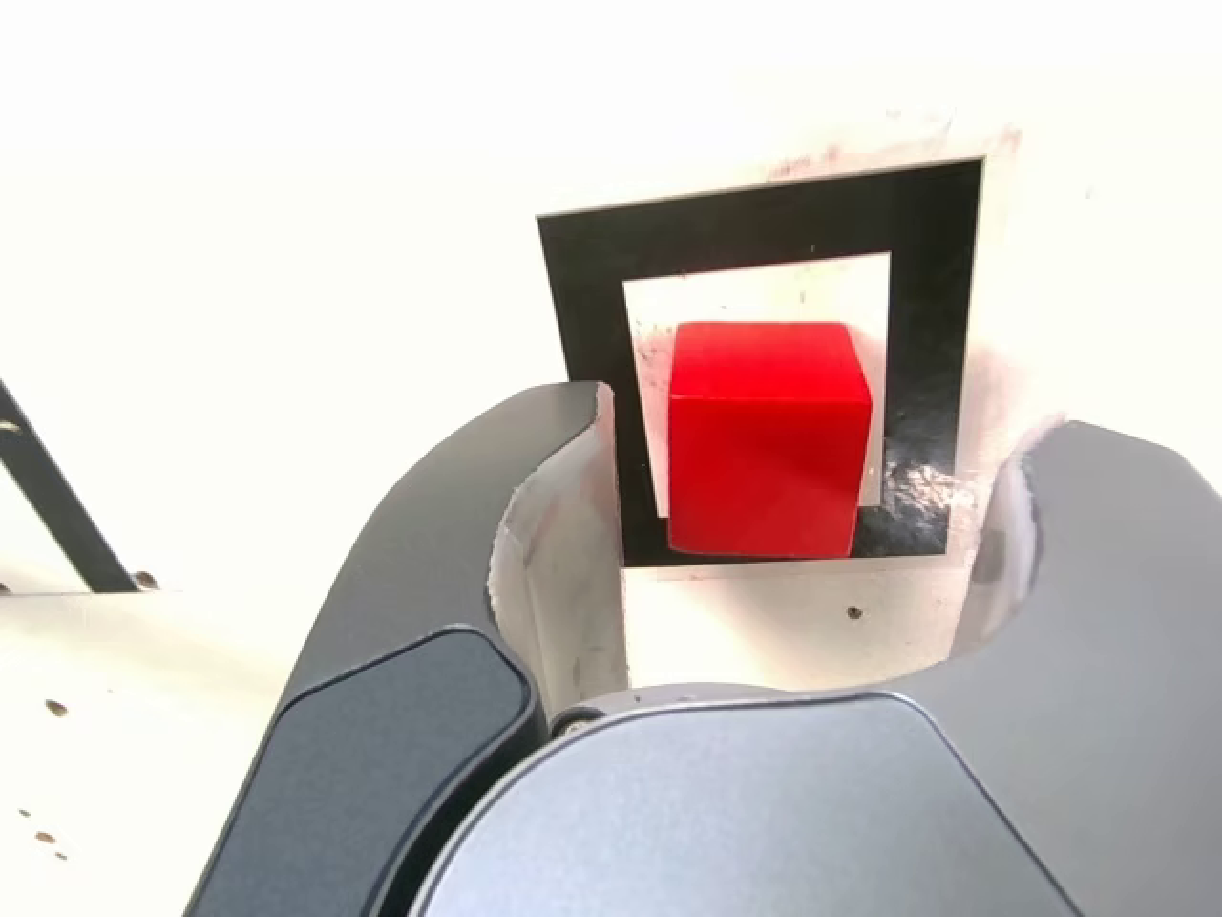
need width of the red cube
0.039 metres
